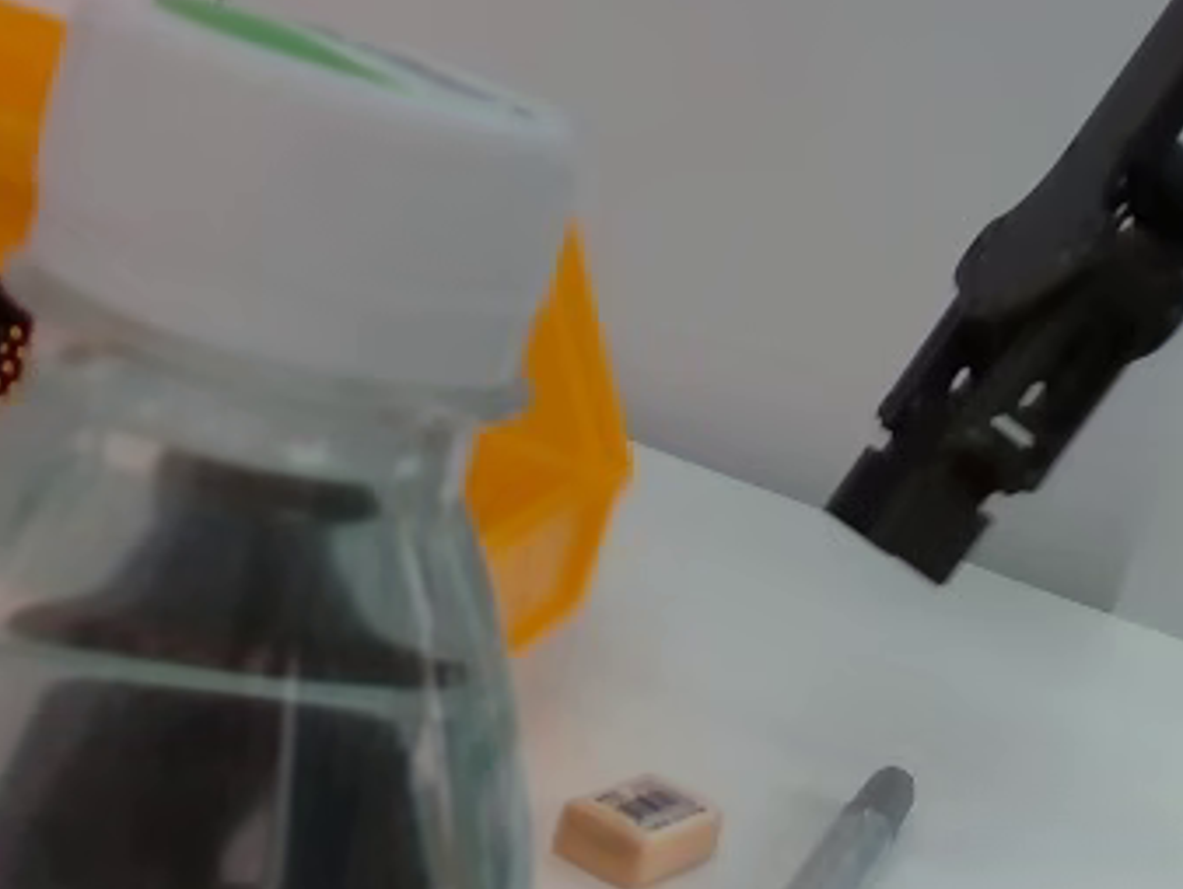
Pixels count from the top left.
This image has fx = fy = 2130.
To fit around the eraser at [642, 831], the fingers should spread 3.3 cm.
The bottle at [176, 824] is at a depth of 12.8 cm.
